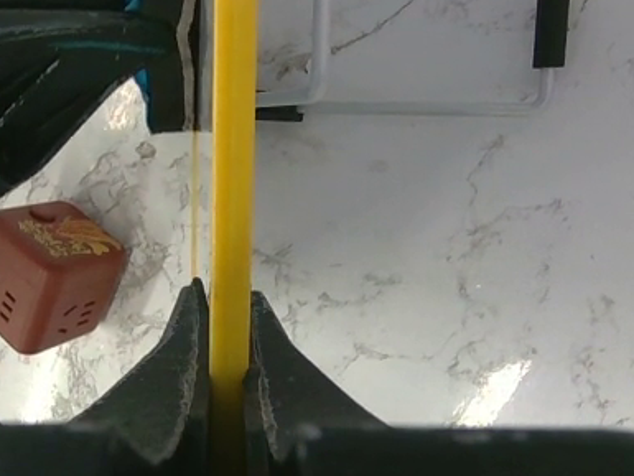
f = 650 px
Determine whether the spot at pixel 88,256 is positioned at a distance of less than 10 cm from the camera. no
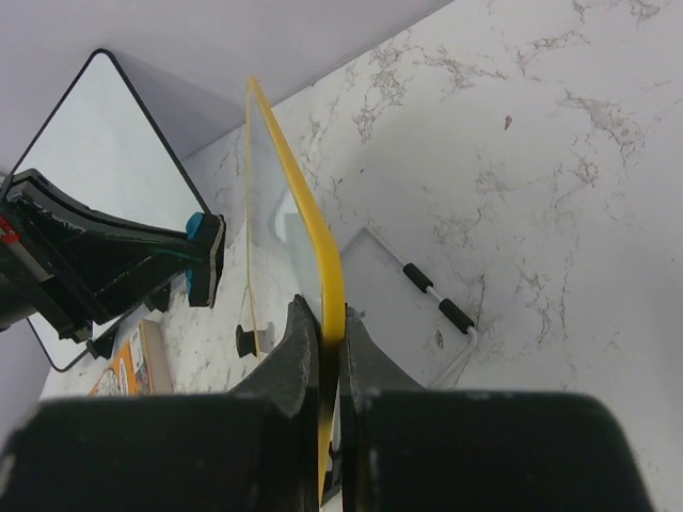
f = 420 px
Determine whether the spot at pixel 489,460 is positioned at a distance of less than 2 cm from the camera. no
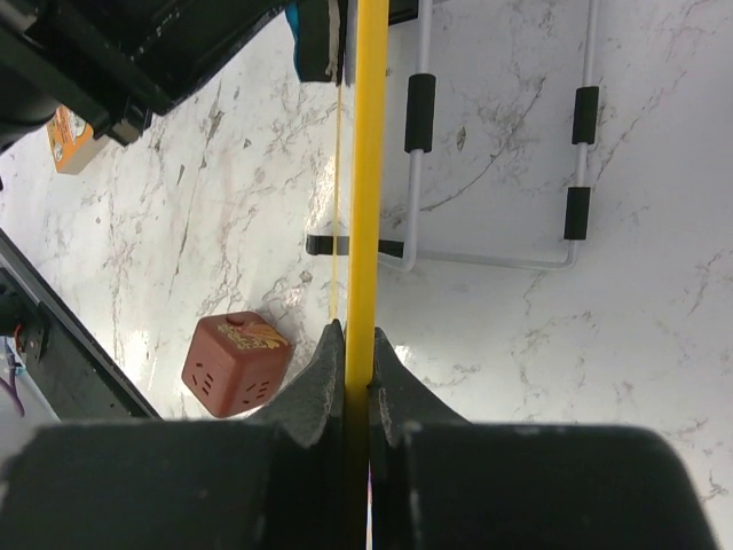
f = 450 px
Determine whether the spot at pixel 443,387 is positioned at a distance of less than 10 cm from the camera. no
